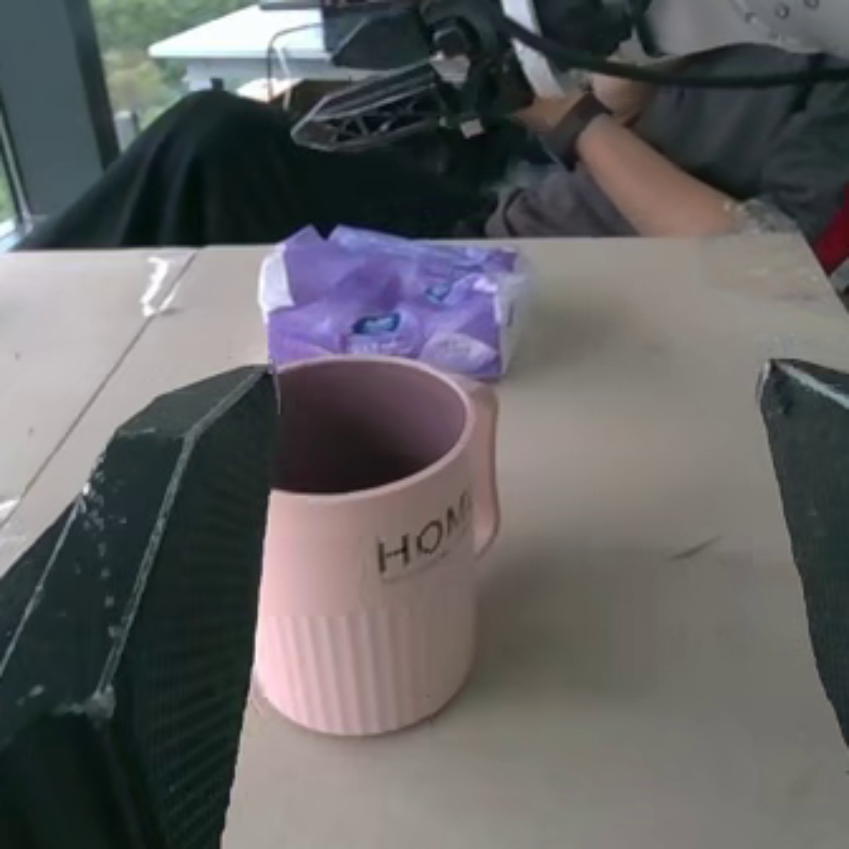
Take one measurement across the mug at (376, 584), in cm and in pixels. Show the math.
Physical size: about 11.6 cm
Opposite edges: (364, 734), (396, 359)
Size in pixels = sqrt((396 - 364)^2 + (734 - 359)^2) = 376 px
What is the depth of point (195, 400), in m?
0.091
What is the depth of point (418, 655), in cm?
30.0
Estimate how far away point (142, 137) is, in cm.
96.1
